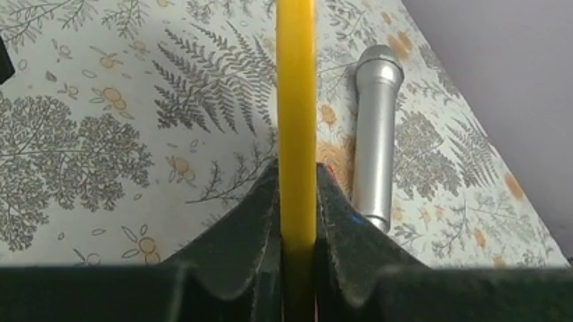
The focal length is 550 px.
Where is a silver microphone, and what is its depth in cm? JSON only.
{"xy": [379, 71], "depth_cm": 52.7}
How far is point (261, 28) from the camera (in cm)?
49.1
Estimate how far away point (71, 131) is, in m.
0.297
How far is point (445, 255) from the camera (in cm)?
50.0
